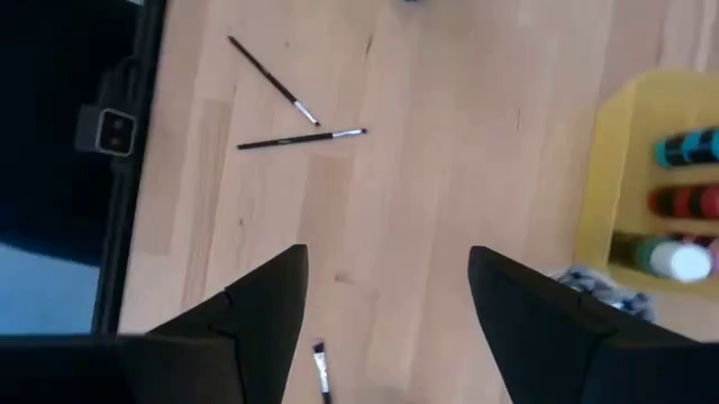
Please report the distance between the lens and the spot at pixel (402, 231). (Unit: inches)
Estimated at 15.0 inches.

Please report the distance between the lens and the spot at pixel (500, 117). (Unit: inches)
Estimated at 14.7 inches.

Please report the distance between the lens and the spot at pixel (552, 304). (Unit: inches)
Estimated at 2.7 inches.

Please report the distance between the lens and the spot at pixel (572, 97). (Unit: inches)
Estimated at 14.5 inches.

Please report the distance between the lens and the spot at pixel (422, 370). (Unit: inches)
Estimated at 15.0 inches.

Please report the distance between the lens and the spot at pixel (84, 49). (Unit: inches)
Estimated at 17.0 inches.

